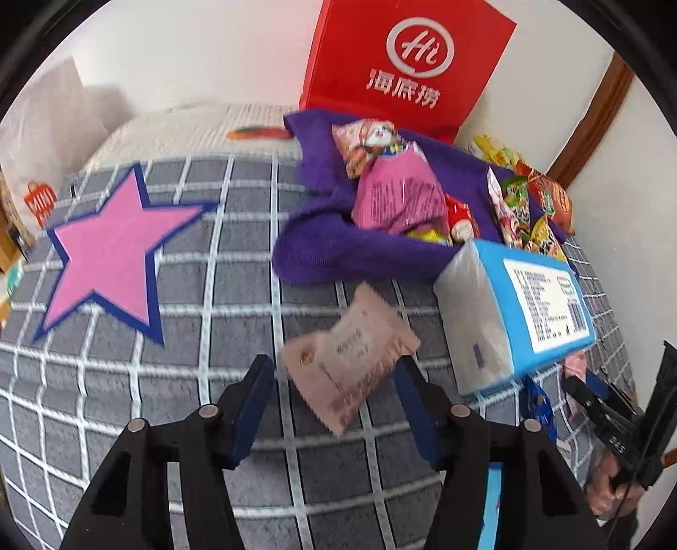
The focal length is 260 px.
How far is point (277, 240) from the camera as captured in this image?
0.507 ft

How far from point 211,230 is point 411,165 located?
0.497ft

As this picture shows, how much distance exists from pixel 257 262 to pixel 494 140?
0.487 meters

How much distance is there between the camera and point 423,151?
0.950 feet

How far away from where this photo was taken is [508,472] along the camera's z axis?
5.2cm

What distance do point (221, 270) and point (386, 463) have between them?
0.154m

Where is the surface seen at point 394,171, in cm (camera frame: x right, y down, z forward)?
(4.2, -8.7, 16.6)

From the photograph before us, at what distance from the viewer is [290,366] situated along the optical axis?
0.431 feet

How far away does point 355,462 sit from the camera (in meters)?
0.117

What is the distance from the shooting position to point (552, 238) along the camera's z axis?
0.694ft

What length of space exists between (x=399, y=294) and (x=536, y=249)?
19.6cm

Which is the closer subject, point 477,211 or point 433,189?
point 433,189

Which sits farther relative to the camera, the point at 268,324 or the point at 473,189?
the point at 473,189

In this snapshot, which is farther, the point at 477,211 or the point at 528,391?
the point at 477,211

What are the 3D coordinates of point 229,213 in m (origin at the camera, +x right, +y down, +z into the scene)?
(-0.080, -0.062, 0.182)

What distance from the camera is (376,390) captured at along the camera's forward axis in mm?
142

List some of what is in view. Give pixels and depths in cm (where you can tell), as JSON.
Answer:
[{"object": "pale pink snack packet", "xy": [349, 359]}, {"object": "small red packet", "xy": [461, 215], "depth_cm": 19.5}, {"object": "grey grid bedspread", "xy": [212, 296], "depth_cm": 14.6}, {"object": "purple towel", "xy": [339, 249], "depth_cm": 15.5}, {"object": "pink snack bag", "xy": [398, 199], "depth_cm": 16.4}]

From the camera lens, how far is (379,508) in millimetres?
104
